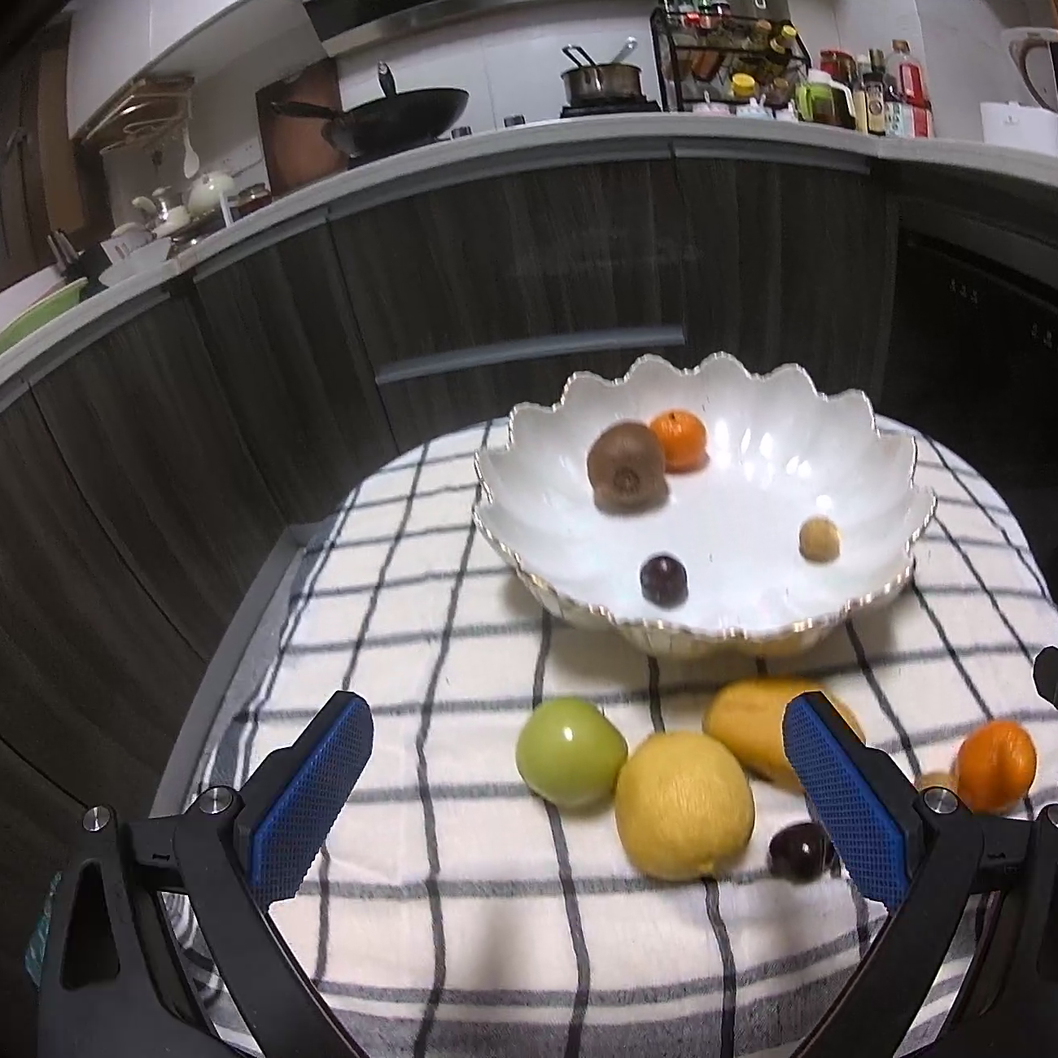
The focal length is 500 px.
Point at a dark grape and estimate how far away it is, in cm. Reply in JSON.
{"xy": [662, 574], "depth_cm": 27.5}
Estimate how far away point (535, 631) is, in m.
0.291
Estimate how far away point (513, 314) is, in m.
0.797
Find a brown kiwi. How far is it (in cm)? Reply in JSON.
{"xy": [626, 461], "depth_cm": 32.4}
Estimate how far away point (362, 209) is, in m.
0.643
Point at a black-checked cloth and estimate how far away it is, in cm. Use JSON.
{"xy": [459, 916], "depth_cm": 17.0}
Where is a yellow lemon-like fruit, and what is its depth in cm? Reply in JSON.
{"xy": [685, 806], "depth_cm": 15.7}
